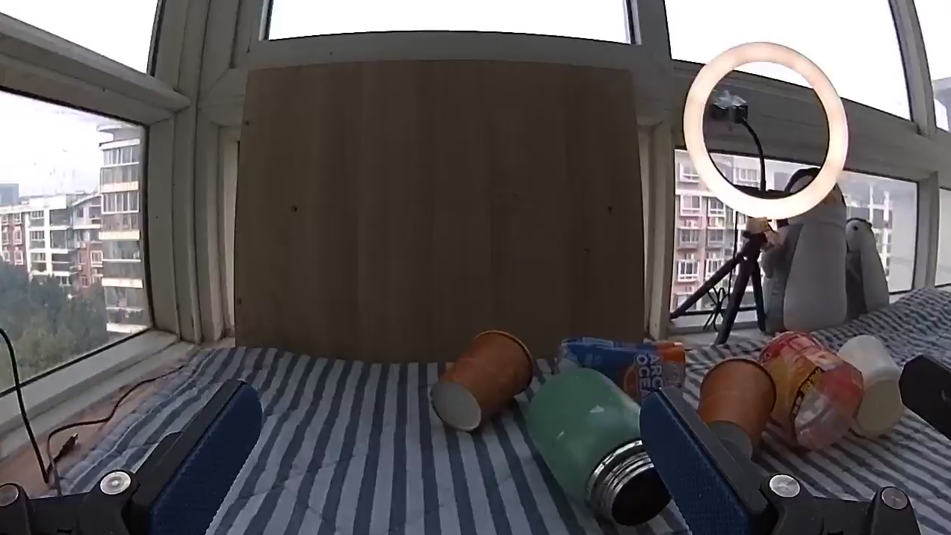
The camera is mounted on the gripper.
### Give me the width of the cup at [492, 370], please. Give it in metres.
Probably around 0.060 metres.

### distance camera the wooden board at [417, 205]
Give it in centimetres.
Maybe 58.5 centimetres.

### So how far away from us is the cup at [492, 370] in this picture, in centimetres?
39.4 centimetres, roughly.

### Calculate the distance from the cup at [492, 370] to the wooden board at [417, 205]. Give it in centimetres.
Around 26.3 centimetres, point to point.

